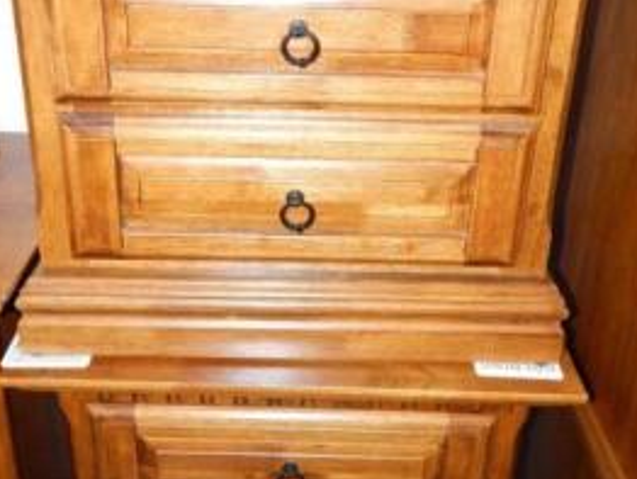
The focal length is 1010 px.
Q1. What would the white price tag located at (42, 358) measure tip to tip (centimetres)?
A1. approx. 9.1 cm

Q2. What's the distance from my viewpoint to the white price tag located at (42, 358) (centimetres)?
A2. approx. 104.8 cm

